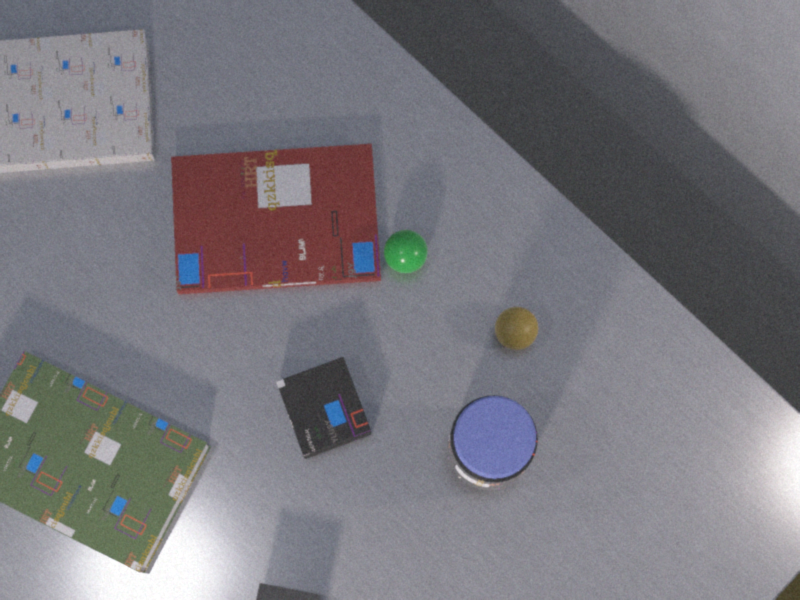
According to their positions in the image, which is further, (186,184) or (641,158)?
(641,158)

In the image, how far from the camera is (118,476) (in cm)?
146.2

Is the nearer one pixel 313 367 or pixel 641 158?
pixel 313 367

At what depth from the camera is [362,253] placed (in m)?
1.52

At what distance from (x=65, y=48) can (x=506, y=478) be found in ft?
2.07

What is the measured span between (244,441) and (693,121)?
603 mm

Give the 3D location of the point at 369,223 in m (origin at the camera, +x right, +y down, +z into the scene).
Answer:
(-0.031, -0.077, 1.531)

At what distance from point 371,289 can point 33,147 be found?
1.215 ft

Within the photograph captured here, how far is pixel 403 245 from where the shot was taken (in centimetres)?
149.9

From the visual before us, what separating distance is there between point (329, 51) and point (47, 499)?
1.761ft

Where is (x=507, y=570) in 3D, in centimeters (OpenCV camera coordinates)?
(10.4, 26.2, 147.7)

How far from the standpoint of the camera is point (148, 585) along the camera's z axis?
4.834ft

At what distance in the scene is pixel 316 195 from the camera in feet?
5.04

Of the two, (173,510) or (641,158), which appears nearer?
(173,510)

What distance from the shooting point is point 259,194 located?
5.043 ft

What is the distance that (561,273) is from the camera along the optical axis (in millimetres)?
1538

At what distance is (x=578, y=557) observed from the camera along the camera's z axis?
4.855 feet

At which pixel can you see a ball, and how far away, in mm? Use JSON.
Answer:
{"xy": [405, 251], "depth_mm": 1498}
